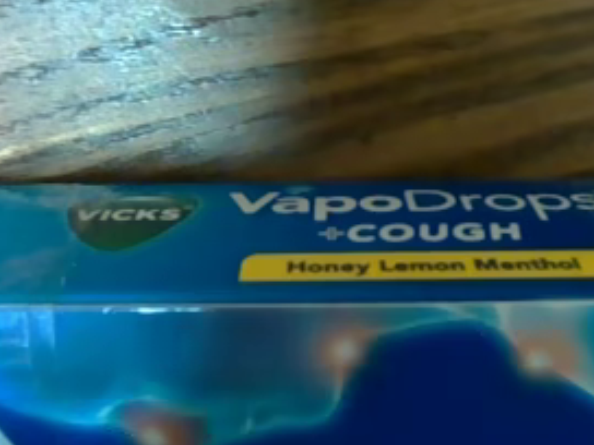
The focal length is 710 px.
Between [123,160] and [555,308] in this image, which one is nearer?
[555,308]

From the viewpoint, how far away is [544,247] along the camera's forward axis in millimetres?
59

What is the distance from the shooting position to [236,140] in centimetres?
7.7

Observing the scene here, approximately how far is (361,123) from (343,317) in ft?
0.095

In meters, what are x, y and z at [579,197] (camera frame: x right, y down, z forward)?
(0.028, -0.002, 0.068)

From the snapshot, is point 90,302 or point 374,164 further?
point 374,164

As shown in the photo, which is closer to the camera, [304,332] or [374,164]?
[304,332]

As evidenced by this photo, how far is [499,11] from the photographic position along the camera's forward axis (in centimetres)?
7.0

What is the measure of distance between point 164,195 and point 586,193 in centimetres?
4.2

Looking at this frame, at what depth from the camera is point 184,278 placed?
0.057 meters

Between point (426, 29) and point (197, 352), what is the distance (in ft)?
0.129

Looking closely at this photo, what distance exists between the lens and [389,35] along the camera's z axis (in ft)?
0.234

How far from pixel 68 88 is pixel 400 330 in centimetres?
4.4

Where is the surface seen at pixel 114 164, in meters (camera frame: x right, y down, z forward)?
(-0.020, -0.006, 0.078)

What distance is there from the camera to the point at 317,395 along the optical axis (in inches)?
2.16

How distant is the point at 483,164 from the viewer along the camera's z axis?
0.252ft

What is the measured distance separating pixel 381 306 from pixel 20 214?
3.7 centimetres

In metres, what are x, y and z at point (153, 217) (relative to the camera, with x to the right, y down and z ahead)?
(-0.013, 0.000, 0.067)

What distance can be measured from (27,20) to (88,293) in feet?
0.107

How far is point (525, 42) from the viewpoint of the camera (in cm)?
7.1

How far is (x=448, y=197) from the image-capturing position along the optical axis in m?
0.069
